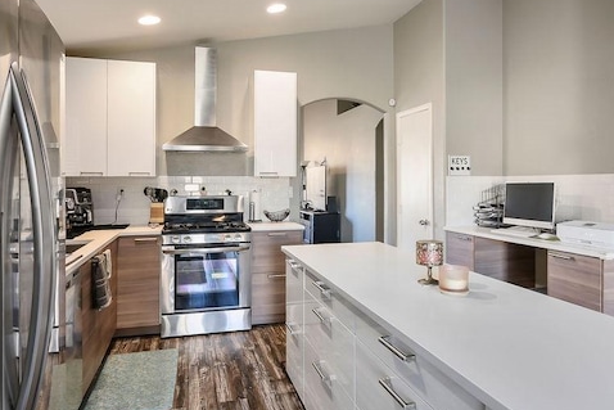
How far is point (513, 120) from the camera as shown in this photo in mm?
4354

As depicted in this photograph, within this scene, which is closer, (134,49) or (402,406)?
(402,406)

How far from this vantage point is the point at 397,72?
5289 mm

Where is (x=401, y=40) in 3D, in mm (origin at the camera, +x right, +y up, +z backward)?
(1072, 1857, -5169)

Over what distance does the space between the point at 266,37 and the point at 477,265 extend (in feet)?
10.6

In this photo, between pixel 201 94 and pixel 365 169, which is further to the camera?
pixel 365 169

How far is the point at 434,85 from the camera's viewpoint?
4.52 m

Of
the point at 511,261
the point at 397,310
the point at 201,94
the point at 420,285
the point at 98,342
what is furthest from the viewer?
the point at 201,94

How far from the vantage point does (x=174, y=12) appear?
3915 millimetres

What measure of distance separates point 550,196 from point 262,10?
292 cm

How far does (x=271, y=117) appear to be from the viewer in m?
4.69

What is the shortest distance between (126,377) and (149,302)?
35.5 inches

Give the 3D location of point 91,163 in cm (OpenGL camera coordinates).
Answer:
(-193, 37, -440)

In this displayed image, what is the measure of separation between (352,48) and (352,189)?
314cm

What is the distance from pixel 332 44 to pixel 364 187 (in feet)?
9.02

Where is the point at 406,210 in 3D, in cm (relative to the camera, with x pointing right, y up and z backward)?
(111, -6, -511)

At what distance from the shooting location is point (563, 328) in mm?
1279

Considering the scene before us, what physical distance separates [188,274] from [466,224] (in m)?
2.65

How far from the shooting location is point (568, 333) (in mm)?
1232

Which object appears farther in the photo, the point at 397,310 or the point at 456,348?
the point at 397,310

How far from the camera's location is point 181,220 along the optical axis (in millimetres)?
4685

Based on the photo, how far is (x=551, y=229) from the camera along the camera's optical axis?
3.53 m

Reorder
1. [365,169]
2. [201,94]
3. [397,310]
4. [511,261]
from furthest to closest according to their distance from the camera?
[365,169], [201,94], [511,261], [397,310]
